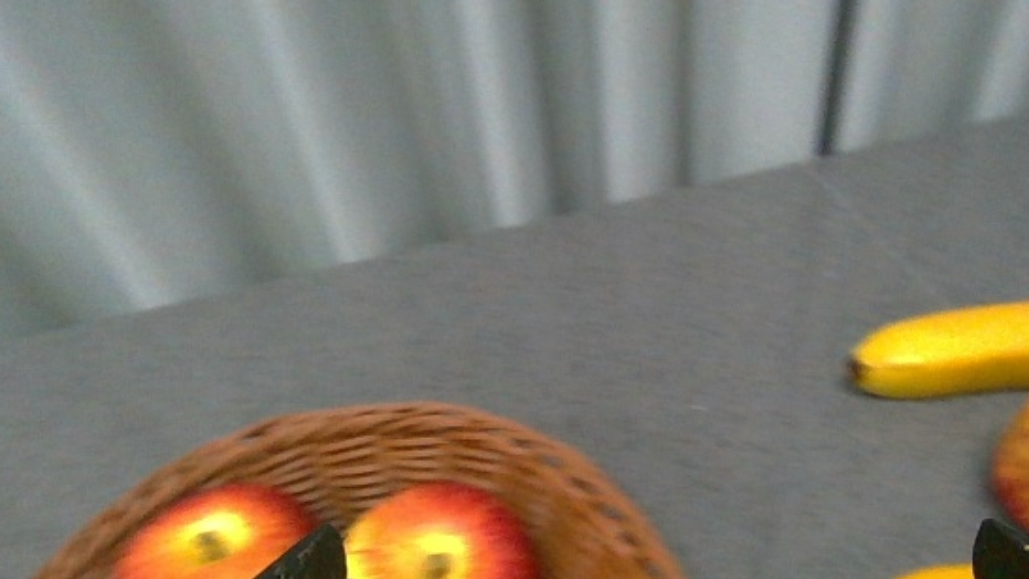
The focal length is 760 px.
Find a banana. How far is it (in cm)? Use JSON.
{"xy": [988, 346], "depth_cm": 35.9}
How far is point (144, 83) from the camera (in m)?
0.43
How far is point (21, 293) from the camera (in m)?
0.51
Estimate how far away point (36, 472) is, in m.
0.40
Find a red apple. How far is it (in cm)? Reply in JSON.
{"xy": [206, 544], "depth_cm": 25.2}
